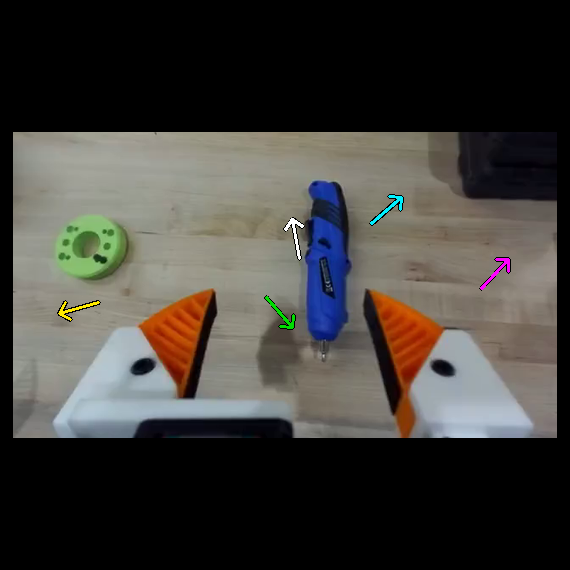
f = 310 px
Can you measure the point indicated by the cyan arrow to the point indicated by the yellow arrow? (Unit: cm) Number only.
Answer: 48.9
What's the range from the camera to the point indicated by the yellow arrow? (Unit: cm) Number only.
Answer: 41.3
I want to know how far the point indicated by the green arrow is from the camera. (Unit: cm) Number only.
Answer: 39.8
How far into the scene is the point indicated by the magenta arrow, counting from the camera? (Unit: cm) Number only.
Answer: 40.8
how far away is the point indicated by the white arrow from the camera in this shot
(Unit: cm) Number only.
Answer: 43.1
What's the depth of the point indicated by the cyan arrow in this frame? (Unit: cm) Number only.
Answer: 43.3
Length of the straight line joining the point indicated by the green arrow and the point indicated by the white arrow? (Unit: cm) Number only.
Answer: 14.7
